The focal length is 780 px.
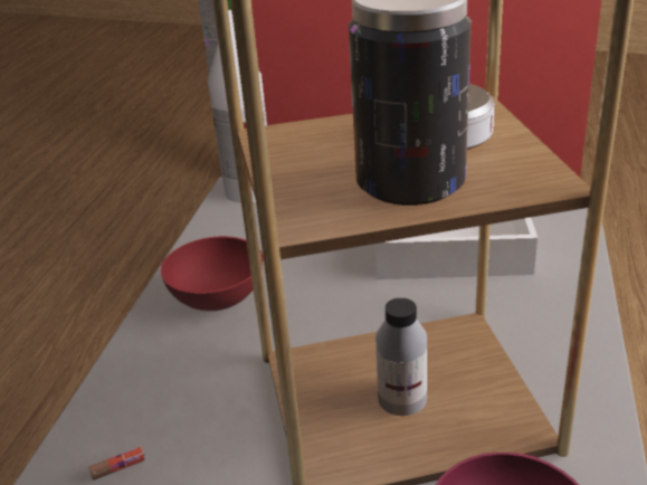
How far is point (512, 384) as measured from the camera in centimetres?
80.4

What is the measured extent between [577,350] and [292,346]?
346mm

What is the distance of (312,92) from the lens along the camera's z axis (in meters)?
1.476

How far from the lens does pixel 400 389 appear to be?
0.759 meters

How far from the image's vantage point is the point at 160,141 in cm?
287.8

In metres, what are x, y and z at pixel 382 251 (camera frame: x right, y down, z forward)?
(0.074, 0.012, 0.974)

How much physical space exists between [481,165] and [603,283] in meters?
0.402

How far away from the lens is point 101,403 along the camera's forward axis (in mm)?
840

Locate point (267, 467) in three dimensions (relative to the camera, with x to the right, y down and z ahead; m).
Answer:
(-0.053, 0.214, 0.749)

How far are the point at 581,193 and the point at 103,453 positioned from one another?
51.7cm

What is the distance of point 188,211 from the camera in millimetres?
2422

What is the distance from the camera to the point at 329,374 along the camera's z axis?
0.837 meters

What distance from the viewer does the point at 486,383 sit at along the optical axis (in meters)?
0.808

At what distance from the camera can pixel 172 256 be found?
98.7cm

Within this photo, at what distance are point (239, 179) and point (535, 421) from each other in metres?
0.372

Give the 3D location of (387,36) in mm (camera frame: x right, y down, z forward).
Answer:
(43, -139, 523)

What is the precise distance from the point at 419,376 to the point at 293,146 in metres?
0.254

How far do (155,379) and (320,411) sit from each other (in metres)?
0.197
